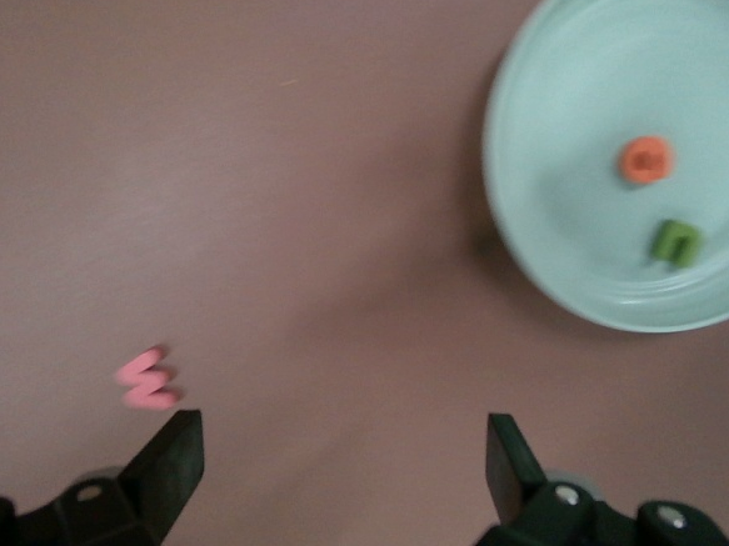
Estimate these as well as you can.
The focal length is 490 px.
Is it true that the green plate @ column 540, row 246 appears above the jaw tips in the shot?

Yes.

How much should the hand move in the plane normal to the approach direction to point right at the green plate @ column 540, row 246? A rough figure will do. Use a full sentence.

The in-plane displacement from the gripper axis to the green plate @ column 540, row 246 amounts to 10 centimeters to the right and 5 centimeters up.

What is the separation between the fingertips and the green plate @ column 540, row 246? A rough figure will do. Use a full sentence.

The green plate @ column 540, row 246 is located 15 centimeters from the end effector's fingertips.

